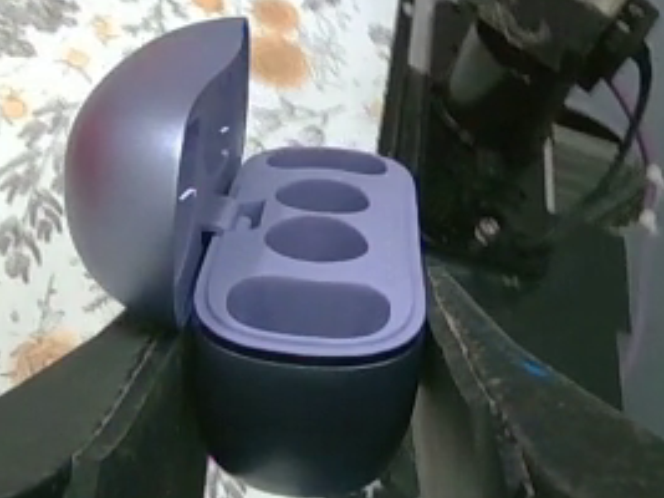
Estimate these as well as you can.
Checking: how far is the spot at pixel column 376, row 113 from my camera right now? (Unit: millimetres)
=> 523mm.
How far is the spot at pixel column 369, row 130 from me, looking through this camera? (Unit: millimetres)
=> 513mm.
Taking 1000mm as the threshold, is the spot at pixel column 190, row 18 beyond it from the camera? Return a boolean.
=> False
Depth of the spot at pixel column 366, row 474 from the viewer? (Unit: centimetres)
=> 11.5cm.
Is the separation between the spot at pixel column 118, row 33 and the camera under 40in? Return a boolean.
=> True
